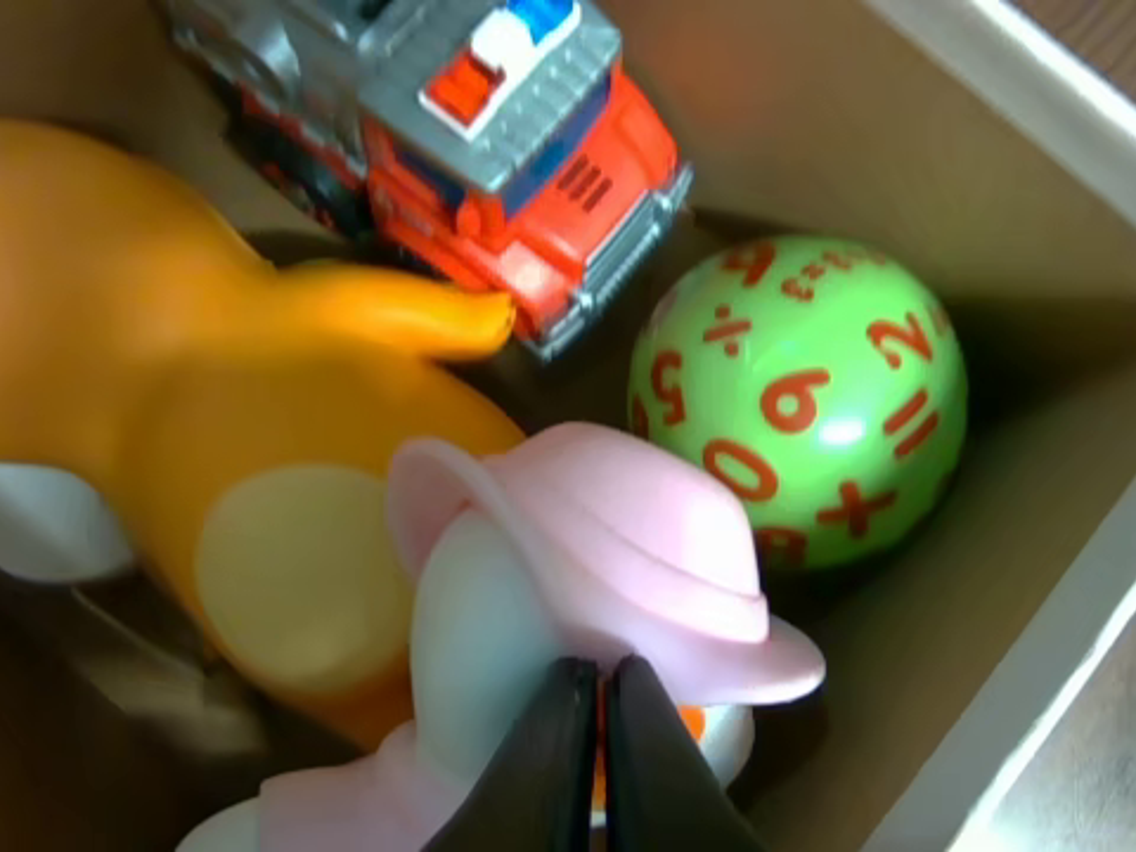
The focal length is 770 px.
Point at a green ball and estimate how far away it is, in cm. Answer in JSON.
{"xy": [796, 370], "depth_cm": 13.0}
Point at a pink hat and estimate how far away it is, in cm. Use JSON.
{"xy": [625, 528], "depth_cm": 10.7}
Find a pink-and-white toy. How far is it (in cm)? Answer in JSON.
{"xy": [573, 540], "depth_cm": 10.2}
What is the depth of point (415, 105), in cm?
12.4
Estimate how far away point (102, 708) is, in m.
0.173
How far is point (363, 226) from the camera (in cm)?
16.8
